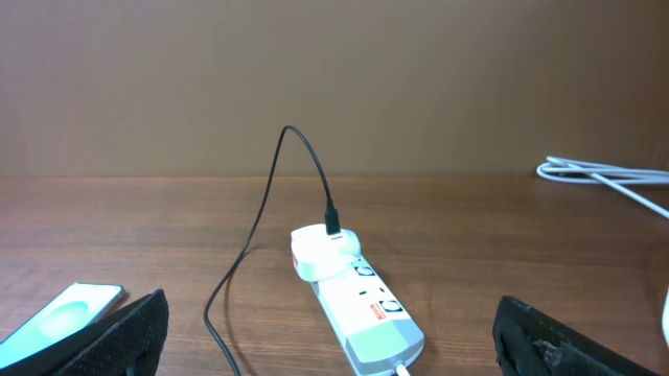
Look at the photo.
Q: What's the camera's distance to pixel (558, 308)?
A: ~329 mm
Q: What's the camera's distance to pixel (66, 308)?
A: ~346 mm
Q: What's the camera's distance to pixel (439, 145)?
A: ~607 mm
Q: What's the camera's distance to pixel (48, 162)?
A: ~693 mm
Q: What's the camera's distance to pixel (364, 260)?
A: ~373 mm
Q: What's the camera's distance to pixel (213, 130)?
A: ~630 mm
